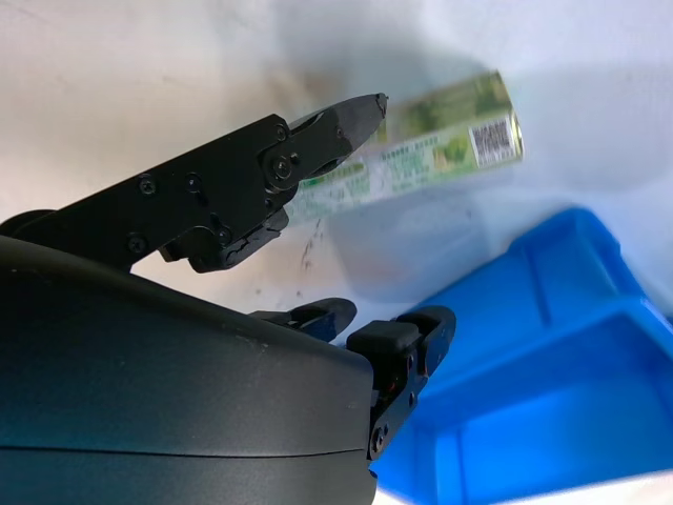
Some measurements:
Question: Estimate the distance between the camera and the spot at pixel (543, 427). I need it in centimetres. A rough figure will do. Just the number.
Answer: 31

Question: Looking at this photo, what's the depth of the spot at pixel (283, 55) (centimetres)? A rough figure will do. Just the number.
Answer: 20

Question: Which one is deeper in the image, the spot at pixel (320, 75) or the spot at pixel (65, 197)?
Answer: spot at pixel (65, 197)

